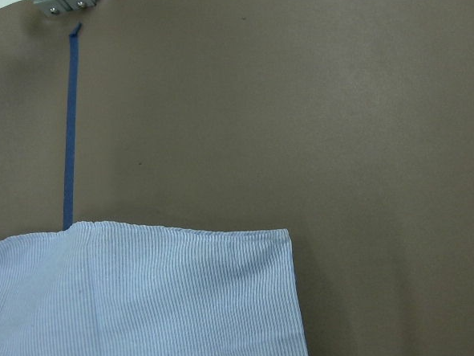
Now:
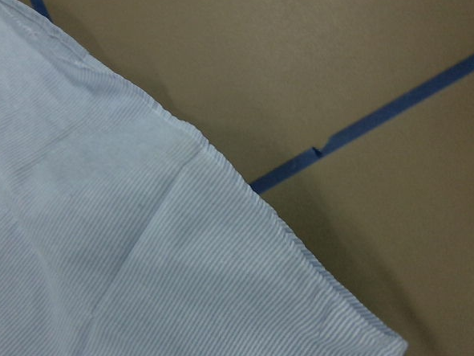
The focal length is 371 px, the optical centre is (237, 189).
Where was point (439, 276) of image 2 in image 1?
out of view
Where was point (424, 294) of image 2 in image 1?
out of view
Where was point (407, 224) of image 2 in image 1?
out of view
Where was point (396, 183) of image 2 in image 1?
out of view
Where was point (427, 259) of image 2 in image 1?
out of view
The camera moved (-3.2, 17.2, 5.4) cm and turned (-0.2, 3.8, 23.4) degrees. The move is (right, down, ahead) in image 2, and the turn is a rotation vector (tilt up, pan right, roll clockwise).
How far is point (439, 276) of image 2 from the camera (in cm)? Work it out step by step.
Match in image 1: out of view, so can't triangulate
Estimated depth ≈ 21.1 cm
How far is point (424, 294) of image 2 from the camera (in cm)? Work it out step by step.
Match in image 1: out of view, so can't triangulate
Estimated depth ≈ 21.1 cm
